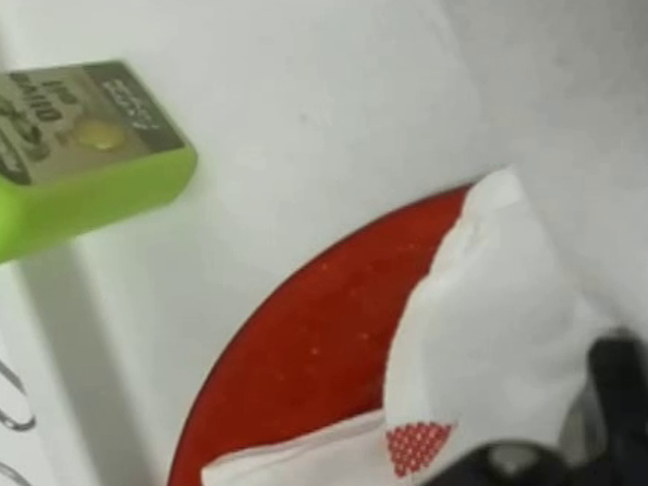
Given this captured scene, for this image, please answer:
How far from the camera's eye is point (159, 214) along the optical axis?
1.073ft

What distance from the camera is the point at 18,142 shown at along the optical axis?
0.25 metres

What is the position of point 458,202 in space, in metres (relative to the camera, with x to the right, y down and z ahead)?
(0.033, -0.010, 0.268)

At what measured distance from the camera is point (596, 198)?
6.50 inches

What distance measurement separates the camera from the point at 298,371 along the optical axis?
295 millimetres

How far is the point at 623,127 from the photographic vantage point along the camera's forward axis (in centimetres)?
16.3

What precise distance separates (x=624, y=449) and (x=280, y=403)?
0.598 feet

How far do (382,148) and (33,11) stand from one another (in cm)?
10.8

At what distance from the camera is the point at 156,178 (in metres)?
0.30

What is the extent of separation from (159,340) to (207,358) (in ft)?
0.05

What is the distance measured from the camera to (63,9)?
12.65 inches

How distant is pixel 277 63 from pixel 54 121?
6.2cm

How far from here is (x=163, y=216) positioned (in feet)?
1.07

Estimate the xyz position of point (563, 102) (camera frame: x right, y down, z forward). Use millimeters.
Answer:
(36, -21, 164)

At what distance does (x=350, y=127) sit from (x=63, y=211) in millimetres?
78

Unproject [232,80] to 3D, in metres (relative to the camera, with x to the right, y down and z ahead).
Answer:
(-0.024, -0.044, 0.308)

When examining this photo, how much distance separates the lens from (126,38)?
31.6 centimetres
